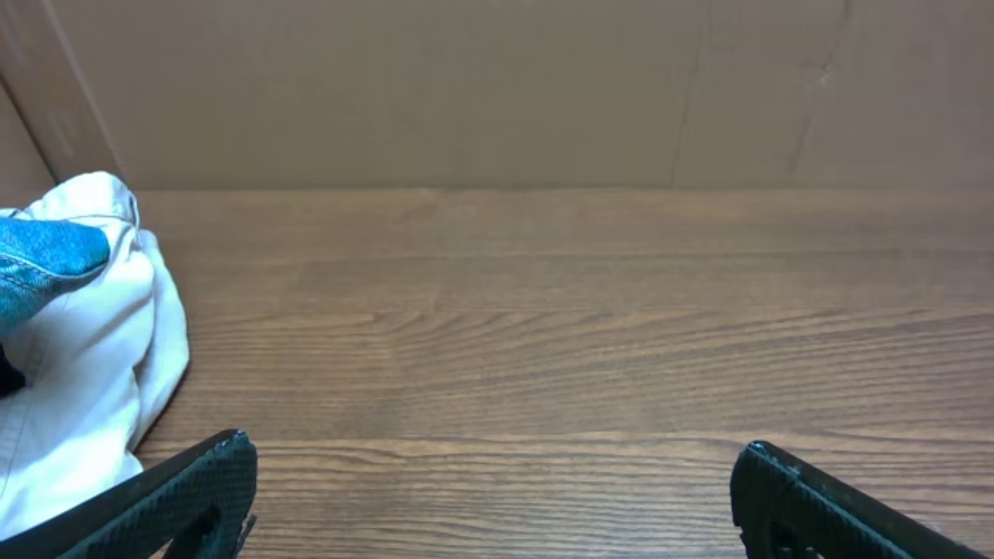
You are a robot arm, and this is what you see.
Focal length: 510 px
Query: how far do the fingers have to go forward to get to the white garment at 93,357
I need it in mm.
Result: 168 mm
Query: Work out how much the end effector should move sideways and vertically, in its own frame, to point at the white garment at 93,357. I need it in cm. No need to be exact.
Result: Left by 23 cm, then down by 9 cm
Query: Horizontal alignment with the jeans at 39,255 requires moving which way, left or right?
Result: Left
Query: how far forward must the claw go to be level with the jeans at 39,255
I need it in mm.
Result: 116 mm
